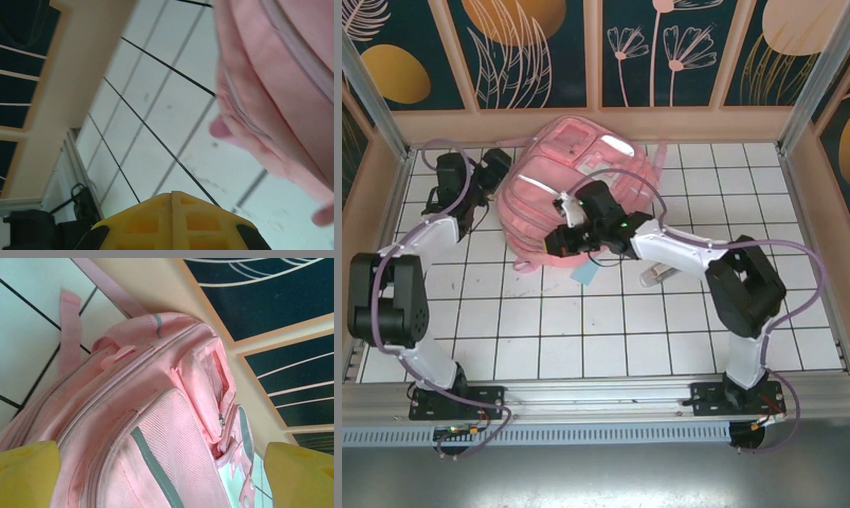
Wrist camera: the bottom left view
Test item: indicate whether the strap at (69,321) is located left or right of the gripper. Looks like left.
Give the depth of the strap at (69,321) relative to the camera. 281 mm, roughly.
